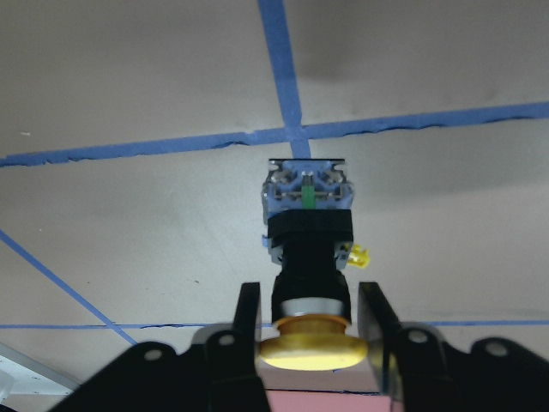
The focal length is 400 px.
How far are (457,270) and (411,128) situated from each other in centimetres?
14.7

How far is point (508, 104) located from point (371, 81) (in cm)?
6.5

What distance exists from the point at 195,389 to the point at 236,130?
140 mm

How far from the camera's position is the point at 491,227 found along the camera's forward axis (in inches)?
10.08

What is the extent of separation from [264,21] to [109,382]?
0.14 m

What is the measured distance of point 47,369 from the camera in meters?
0.56

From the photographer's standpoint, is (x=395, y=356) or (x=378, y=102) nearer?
(x=395, y=356)

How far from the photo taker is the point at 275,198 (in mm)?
165

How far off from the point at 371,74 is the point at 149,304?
1.011ft

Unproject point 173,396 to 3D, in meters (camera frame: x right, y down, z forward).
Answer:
(-0.027, 0.048, 0.101)

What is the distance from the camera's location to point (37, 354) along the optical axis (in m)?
0.54

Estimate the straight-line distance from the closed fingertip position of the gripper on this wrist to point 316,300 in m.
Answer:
0.02

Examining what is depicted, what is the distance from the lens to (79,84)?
19.5cm

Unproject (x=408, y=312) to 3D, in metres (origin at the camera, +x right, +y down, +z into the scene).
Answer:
(0.114, 0.097, 0.359)

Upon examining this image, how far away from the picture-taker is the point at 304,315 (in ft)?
0.47

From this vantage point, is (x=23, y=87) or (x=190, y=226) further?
(x=190, y=226)

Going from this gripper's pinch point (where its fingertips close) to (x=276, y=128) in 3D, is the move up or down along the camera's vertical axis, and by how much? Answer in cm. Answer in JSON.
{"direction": "up", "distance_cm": 7.8}

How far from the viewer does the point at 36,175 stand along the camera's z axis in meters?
0.25

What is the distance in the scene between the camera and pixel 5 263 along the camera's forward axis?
34.5cm

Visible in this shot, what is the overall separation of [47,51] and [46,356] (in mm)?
495

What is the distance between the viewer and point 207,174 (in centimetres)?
23.8

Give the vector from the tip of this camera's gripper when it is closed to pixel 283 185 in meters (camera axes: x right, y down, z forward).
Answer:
(-0.011, -0.046, 0.007)

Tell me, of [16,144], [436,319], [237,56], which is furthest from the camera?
[436,319]

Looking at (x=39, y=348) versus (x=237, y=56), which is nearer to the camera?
(x=237, y=56)

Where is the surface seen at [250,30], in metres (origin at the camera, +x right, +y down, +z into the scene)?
(-0.013, -0.073, 0.168)

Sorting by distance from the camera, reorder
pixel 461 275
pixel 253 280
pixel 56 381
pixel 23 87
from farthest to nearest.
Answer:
pixel 56 381 > pixel 253 280 > pixel 461 275 > pixel 23 87

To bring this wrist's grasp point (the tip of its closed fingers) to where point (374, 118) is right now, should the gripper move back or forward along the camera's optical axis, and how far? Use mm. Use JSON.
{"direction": "forward", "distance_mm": 39}
